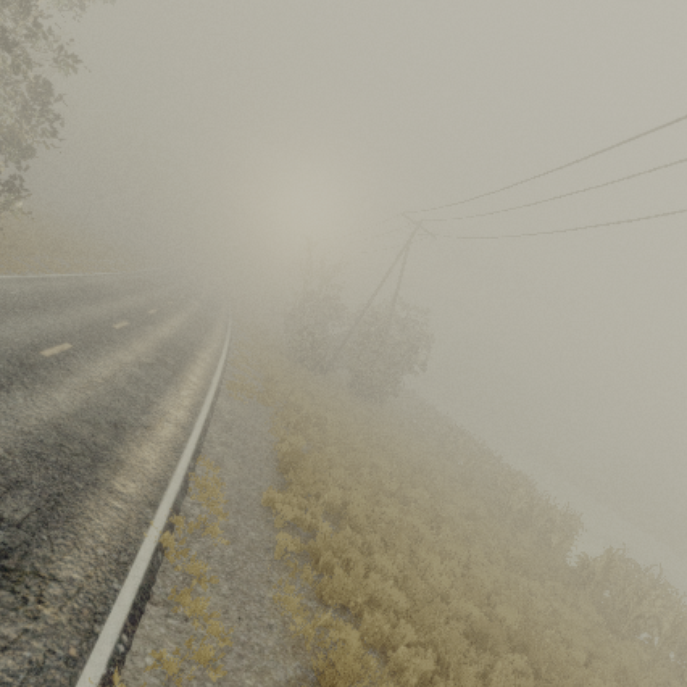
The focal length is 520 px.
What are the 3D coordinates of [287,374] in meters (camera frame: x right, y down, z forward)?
(-2.89, 1.65, 26.66)

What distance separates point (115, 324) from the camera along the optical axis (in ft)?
55.9

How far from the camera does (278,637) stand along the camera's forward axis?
260 inches

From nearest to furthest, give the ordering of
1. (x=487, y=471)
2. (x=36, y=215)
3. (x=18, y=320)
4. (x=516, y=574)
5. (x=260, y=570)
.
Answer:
(x=260, y=570), (x=18, y=320), (x=516, y=574), (x=487, y=471), (x=36, y=215)

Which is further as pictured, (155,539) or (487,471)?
(487,471)

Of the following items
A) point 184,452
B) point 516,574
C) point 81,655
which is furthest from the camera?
point 516,574

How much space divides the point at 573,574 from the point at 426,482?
5.49 m

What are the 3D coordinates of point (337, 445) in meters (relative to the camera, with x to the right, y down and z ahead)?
(-0.19, 3.38, 16.91)

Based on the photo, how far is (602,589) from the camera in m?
15.6

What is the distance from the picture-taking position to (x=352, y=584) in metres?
8.07

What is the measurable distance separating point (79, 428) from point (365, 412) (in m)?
18.5

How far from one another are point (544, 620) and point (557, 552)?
243 inches

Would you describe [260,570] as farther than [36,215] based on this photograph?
No

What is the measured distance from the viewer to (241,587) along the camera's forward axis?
23.7 ft

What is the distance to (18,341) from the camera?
1110 cm

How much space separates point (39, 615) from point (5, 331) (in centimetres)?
839

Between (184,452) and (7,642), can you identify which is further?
(184,452)

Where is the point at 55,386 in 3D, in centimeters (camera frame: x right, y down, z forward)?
(-551, 83, 984)

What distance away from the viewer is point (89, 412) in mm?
9561

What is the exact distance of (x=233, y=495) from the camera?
995 cm

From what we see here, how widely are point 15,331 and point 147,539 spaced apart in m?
7.28

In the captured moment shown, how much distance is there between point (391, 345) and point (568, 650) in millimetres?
21653
